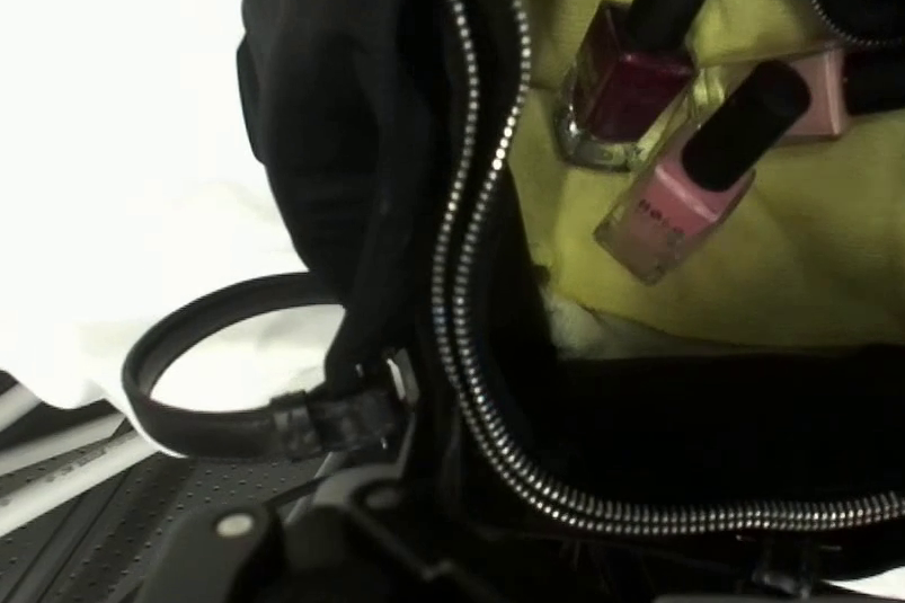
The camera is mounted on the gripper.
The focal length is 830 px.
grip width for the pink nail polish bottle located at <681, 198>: 0.026 m
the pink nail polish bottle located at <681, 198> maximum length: 0.080 m
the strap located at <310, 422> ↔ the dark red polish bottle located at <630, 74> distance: 0.130 m
